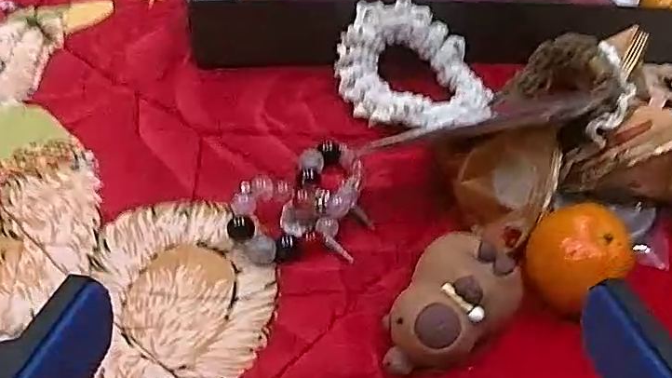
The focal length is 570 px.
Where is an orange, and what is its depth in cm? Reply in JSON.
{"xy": [581, 246], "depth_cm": 17.0}
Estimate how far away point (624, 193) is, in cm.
21.7
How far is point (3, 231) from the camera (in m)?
0.184
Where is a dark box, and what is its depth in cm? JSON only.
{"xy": [235, 32], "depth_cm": 26.4}
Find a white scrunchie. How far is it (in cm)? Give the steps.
Pixel: (405, 23)
Edge pixels: (335, 71), (463, 59)
Size in pixels = √((463 − 335)² + (71 − 59)²) = 129 px
True size ≈ 6.3 cm
Distance from the camera = focal length × true size / size in pixels = 570 × 6.3 / 129 = 27.8 cm
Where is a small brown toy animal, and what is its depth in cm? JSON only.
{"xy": [462, 296], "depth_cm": 15.7}
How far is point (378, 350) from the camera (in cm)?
16.7
